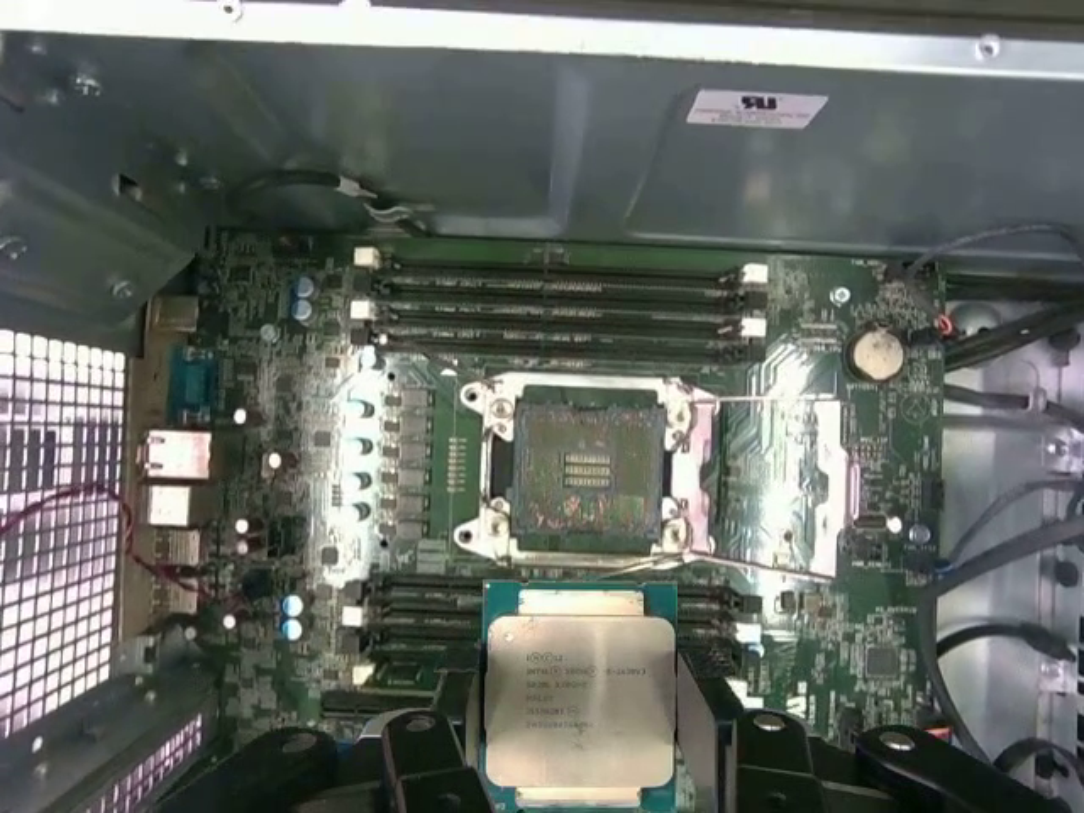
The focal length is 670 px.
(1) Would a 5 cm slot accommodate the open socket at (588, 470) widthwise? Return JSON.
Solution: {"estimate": false}
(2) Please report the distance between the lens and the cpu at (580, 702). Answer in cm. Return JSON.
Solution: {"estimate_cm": 14.6}
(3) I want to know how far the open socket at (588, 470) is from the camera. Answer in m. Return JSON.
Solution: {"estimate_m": 0.265}
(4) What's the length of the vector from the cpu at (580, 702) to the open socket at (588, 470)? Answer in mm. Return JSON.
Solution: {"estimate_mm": 127}
